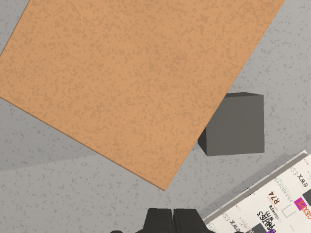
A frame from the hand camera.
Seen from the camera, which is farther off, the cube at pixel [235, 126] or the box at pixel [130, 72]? The cube
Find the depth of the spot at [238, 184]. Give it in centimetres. 23.3cm
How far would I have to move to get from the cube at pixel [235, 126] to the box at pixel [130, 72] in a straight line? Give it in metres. 0.093m
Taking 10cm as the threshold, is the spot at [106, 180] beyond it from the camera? Yes
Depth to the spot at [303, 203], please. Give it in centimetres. 22.4cm
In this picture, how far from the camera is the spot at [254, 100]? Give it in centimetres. 18.6cm
